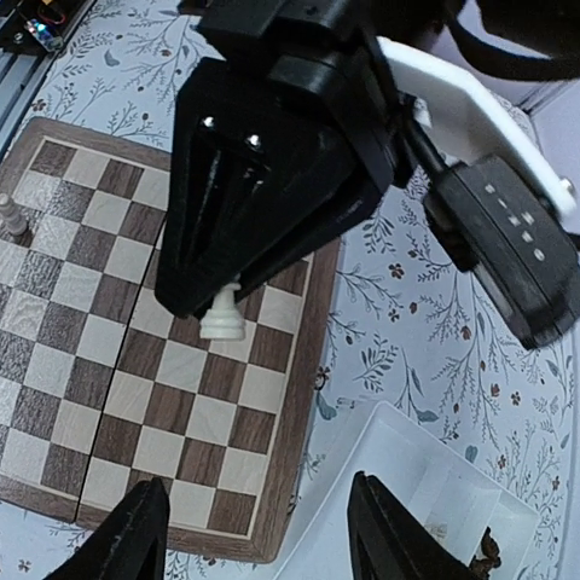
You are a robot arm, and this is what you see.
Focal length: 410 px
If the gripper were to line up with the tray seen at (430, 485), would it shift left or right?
right
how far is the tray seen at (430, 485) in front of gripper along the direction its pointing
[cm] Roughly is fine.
14 cm
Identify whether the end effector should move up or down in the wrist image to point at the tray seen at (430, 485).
down
